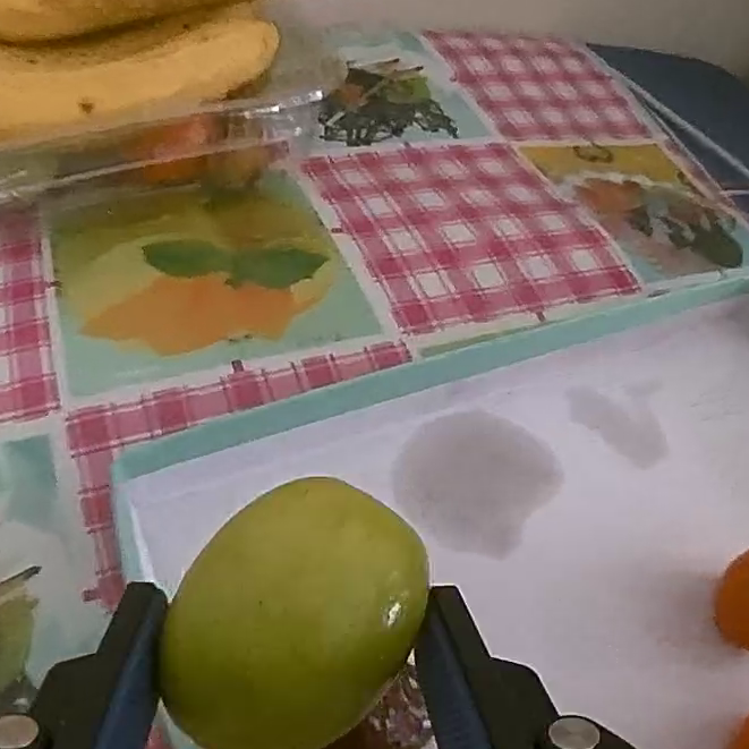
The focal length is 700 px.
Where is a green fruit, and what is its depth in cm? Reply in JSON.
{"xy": [294, 613], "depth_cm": 9.5}
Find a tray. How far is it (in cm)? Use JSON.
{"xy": [224, 143], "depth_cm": 24.5}
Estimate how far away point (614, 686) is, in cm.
18.2
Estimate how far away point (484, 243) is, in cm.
27.2
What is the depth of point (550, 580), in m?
0.20
